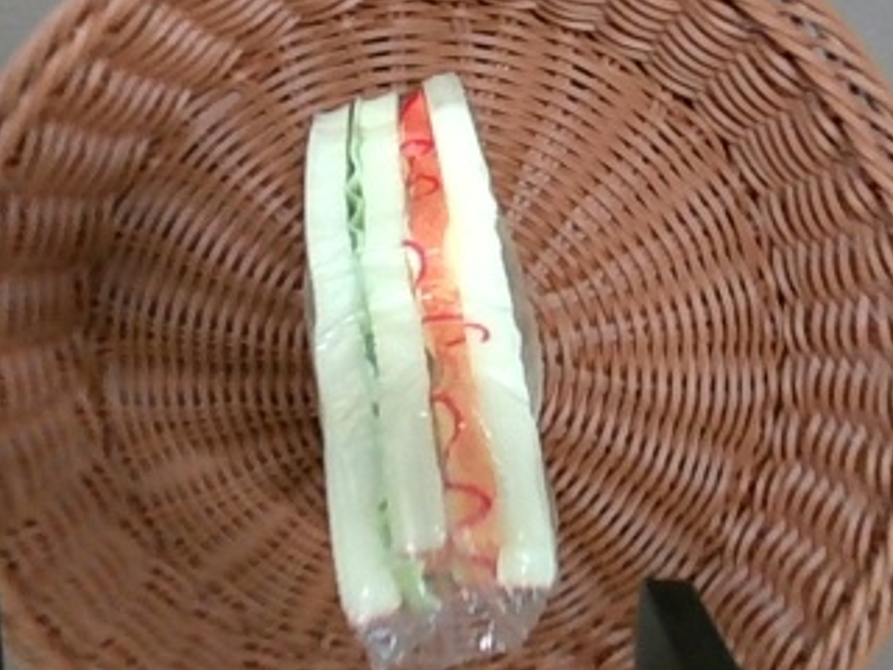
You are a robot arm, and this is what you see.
(1) Vertically, in the gripper's view, how far is the basket located at [735, 207] from the jaws' center line? Measure in centimeters.
Solution: up: 3.6 cm
(2) Vertically, in the gripper's view, how far is the sandwich located at [428, 375] from the jaws' center line? Measure in centimeters.
Solution: up: 0.9 cm
(3) The sandwich located at [428, 375] — how far ahead of the fingertips along the approach axis? Measure in centimeters.
Solution: 8.9 cm
(4) Still short of the basket located at [735, 207] after the jaws advance 10 cm straight ahead?
Solution: yes
(5) For the basket located at [735, 207], what's the left/right correction for the gripper? Measure in centimeters.
Solution: right: 11.4 cm
